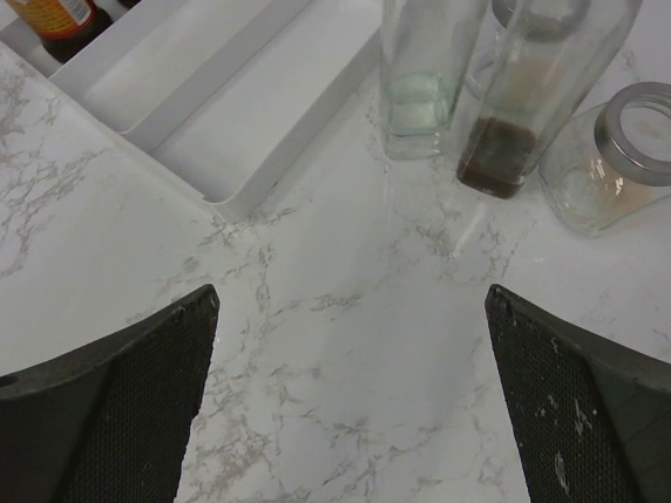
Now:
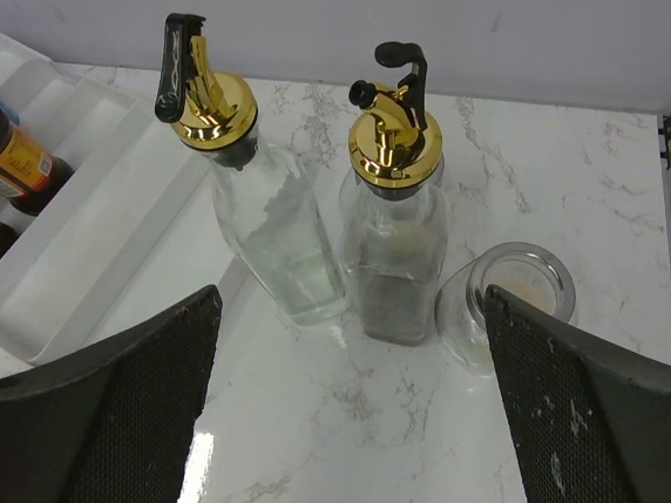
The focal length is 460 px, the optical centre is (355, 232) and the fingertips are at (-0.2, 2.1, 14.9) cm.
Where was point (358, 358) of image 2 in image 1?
[445, 200]
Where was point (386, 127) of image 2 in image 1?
out of view
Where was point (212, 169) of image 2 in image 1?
out of view
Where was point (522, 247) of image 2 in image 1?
[663, 90]
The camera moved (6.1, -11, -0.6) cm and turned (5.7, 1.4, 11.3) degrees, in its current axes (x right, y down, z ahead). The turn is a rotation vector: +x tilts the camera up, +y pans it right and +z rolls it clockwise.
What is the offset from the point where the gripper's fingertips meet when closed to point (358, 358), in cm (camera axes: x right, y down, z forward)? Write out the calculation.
Same point in image 1: (445, 200)
Lens distortion: small
Corrected for the turn = (445, 200) rotated by (-5.7, -1.4, -11.3) degrees = (430, 230)
Shift in y = 230 - 358 = -128 px
Pixels from centre = 230 - 232 = -2 px
Depth = (focal length * move down - pixels from centre * move ahead) / shift = (460 * (-11) - (-2) * (-0.6)) / (-128) = (-5060 - 1.2) / (-128) = -5061.2 / (-128) = 39.5 cm
Right of the camera = (x - centre x) * depth / focal length = (358 - 355) * 39.5 / 460 = 0.3 cm
Down from the camera = (y - centre y) * depth / focal length = (358 - 232) * 39.5 / 460 = 10.8 cm
Offset = (right, down, depth) - fingertips = (0.3, 10.8, 39.5) - (-0.2, 2.1, 14.9) = (0.5, 8.7, 24.6) cm
Between the fingers? no
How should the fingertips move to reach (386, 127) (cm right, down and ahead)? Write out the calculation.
Same point in image 1: out of view, so can't triangulate
Estimated depth ~ 15.6 cm
Right of the camera = (x - centre x) * depth / focal length = (386 - 355) * 15.6 / 460 = 1.1 cm
Down from the camera = (y - centre y) * depth / focal length = (127 - 232) * 15.6 / 460 = -3.6 cm
Offset = (right, down, depth) - fingertips = (1.1, -3.6, 15.6) - (-0.2, 2.1, 14.9) = (1.3, -5.7, 0.7) cm
Between the fingers? no
